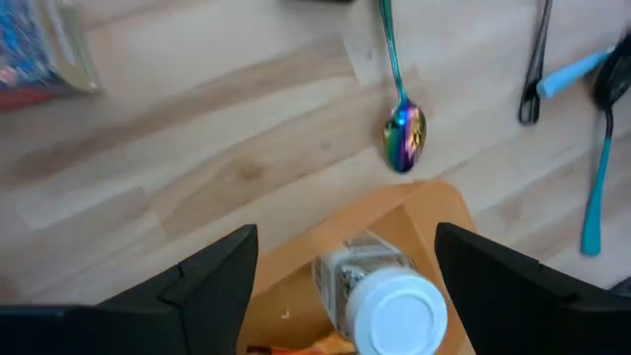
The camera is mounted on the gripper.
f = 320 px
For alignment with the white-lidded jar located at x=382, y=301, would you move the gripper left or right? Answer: right
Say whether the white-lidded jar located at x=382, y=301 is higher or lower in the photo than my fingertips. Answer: lower
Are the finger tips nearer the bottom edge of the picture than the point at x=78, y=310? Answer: no
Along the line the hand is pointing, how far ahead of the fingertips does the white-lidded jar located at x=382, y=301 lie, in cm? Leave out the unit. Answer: 1.4
